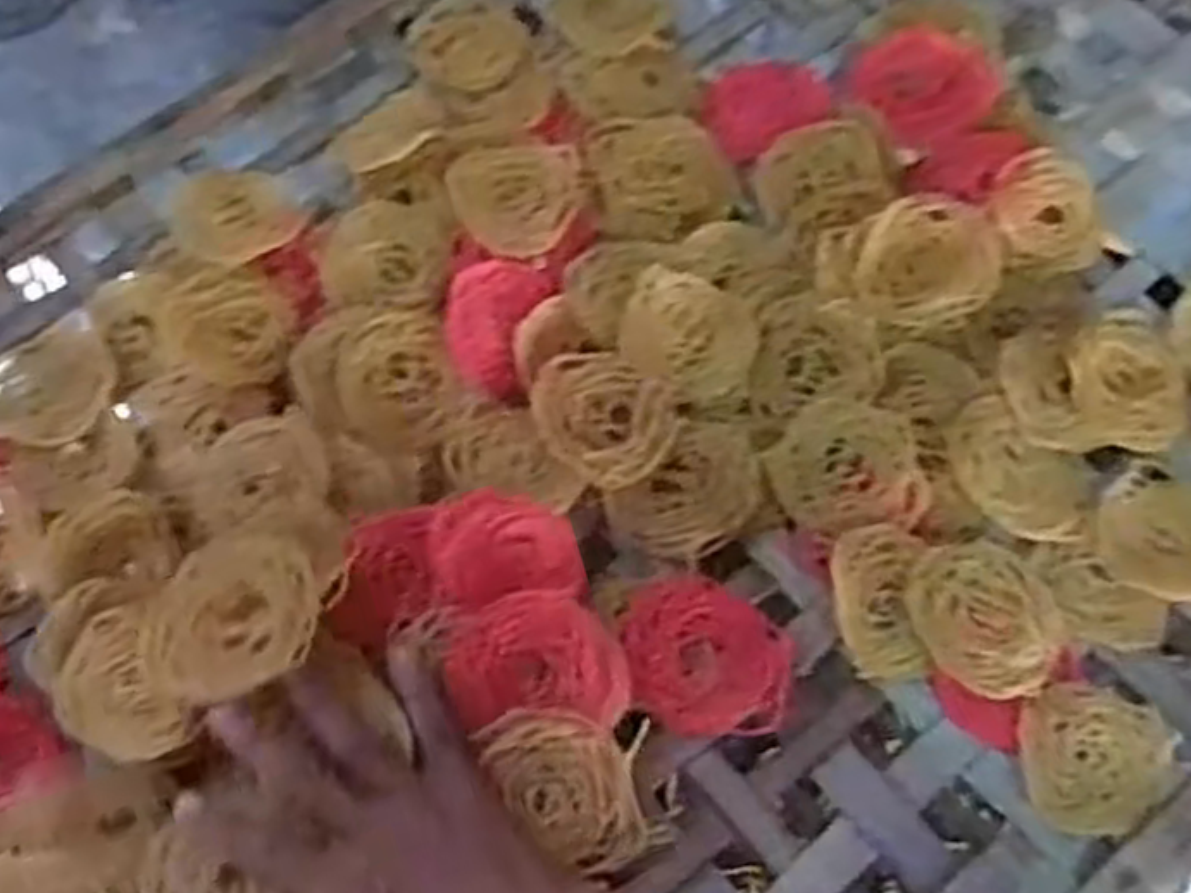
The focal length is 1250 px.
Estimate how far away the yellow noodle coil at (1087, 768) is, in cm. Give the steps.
Edges: (1017, 759), (1177, 759)
Actual span ≈ 6.9 cm
Apparent span = 1177 − 1017 = 160 px
Distance from the camera = focal length × actual span / apparent span = 1250 × 6.9 / 160 = 53.9 cm
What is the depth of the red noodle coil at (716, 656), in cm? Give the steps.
Edges: (623, 651), (794, 651)
Actual span ≈ 7.9 cm
Apparent span = 794 − 623 = 171 px
Distance from the camera = focal length × actual span / apparent span = 1250 × 7.9 / 171 = 57.7 cm
